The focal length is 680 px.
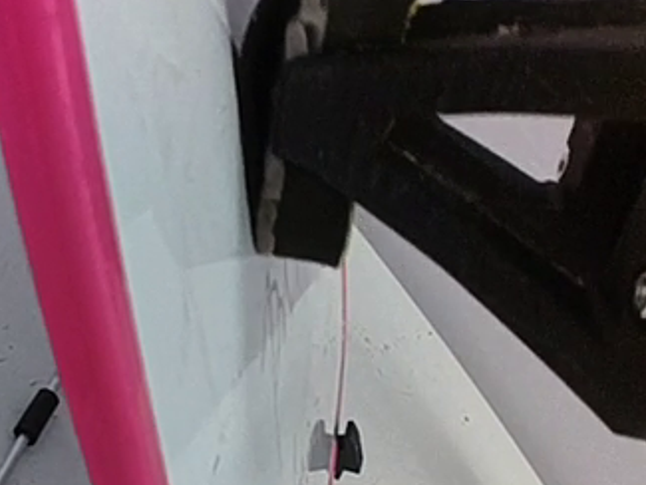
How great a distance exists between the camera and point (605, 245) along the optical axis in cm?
10.4

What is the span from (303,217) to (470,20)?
0.048 meters

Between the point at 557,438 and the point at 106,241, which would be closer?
the point at 106,241

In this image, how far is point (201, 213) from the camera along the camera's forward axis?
7.4 cm

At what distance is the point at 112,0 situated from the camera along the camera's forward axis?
1.86 inches

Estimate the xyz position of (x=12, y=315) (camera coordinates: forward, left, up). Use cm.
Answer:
(29.2, 14.5, -3.3)

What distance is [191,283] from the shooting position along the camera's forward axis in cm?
7.0

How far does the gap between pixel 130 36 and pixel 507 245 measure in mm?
69

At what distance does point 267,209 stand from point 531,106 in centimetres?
4.4

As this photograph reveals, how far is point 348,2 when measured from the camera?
89 millimetres

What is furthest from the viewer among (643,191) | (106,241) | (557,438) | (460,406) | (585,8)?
(557,438)

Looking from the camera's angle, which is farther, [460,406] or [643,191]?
[460,406]

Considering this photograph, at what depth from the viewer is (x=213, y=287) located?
7.9 centimetres

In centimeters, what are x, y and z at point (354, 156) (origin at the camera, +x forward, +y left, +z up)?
(9.9, -0.5, 1.3)

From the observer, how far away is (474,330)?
2.248 feet

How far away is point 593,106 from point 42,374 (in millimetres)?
265

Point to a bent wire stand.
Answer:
[36, 418]

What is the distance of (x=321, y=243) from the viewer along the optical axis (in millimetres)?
114
